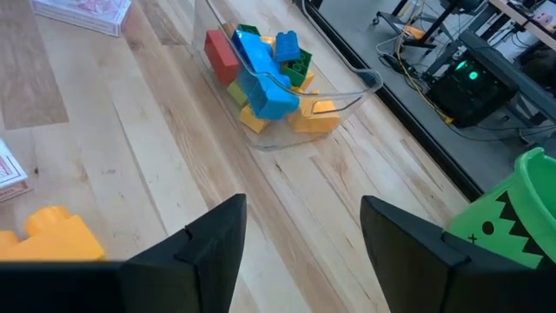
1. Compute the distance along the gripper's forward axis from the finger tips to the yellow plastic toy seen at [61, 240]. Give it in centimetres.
6.4 centimetres
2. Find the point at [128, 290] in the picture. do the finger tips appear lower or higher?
higher
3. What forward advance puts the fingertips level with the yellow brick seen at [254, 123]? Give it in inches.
10.0 inches
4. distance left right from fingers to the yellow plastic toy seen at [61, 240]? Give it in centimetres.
16.0 centimetres to the left
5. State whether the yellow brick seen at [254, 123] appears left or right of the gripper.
left
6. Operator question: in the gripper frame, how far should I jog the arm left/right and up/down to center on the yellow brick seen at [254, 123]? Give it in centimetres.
4.0 centimetres to the left; 2.9 centimetres down
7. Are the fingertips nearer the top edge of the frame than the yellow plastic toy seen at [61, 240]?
yes
